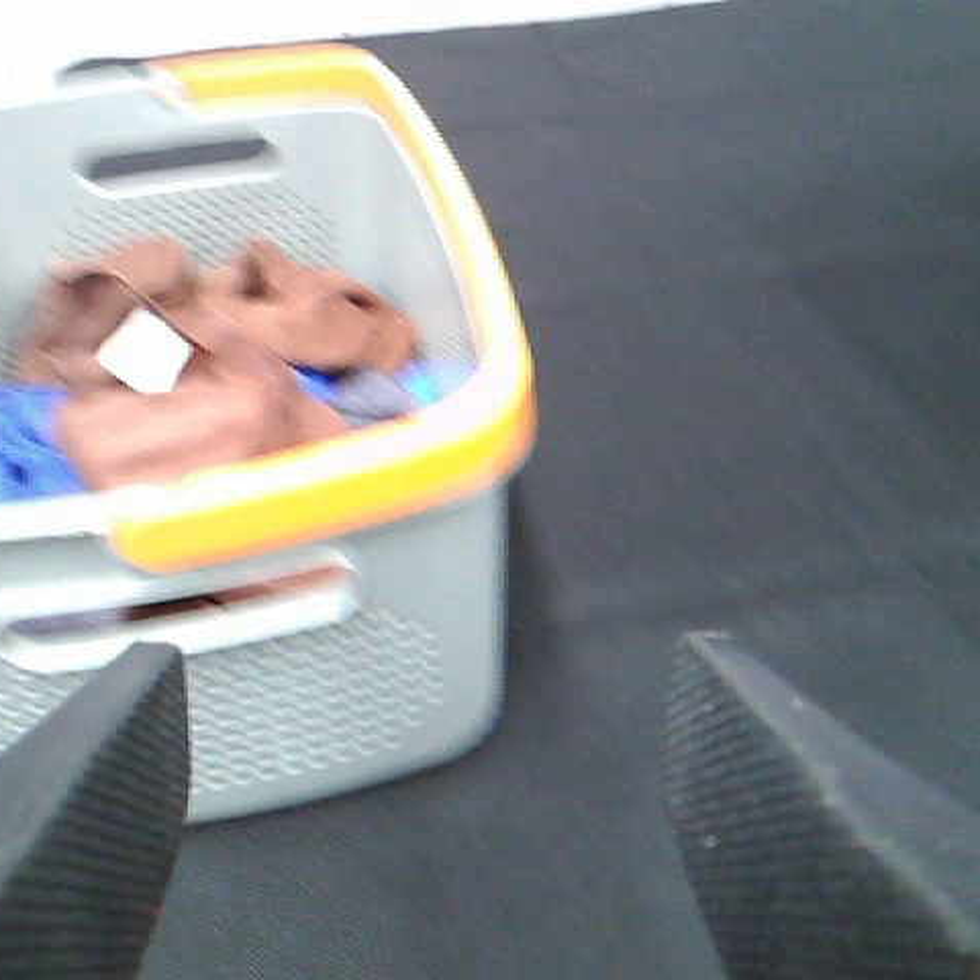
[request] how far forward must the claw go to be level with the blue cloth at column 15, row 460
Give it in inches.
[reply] 14.6
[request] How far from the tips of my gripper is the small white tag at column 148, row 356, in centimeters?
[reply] 38.9
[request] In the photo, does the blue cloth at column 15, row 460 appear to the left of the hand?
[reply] yes
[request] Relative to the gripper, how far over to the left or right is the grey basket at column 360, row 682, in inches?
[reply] left: 0.8
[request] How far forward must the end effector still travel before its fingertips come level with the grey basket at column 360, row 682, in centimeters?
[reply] 22.8
